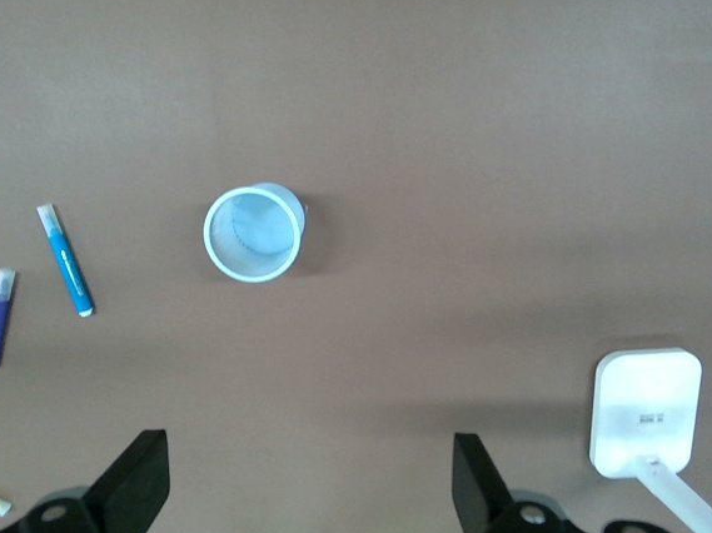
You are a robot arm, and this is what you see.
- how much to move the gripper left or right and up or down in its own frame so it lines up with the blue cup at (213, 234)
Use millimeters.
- Shift 116 mm left and 57 mm up.
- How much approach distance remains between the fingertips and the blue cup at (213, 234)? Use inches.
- About 12.2 in.
